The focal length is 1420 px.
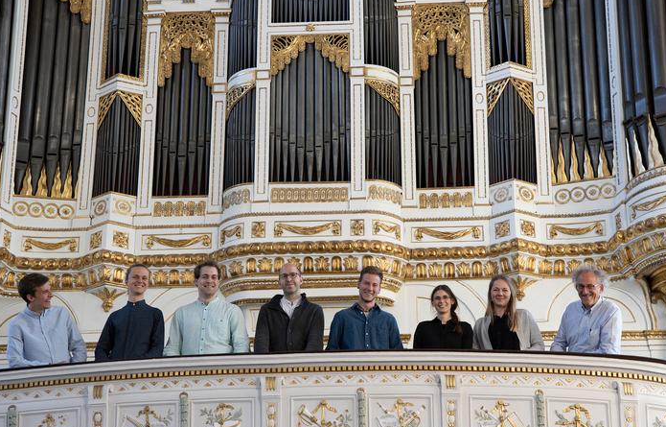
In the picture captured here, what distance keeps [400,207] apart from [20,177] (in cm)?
406

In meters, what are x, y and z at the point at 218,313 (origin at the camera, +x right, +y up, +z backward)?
(-0.86, -0.75, -10.74)

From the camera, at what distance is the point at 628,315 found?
1404 cm

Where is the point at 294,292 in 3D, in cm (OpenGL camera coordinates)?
(-28, -58, -1058)

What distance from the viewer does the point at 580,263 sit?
1426 centimetres

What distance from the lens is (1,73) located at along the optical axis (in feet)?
49.5

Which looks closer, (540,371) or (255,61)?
(540,371)

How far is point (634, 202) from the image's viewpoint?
547 inches

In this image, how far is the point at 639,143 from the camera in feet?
46.1

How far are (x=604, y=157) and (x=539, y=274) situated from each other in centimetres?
143

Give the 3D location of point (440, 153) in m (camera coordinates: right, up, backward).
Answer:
(1.13, 0.64, -14.99)

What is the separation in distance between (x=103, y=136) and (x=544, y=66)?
479 centimetres

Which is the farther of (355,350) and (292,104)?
(292,104)

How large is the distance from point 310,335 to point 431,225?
4.22 metres

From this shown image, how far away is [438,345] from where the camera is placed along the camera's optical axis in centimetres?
1058

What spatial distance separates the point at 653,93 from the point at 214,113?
466 cm

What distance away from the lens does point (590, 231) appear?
47.2 ft

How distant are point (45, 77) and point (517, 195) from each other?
5.33 metres

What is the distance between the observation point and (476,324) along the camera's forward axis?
1080 cm

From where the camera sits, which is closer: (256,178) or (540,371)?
(540,371)

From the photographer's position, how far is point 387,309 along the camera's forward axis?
47.1 ft
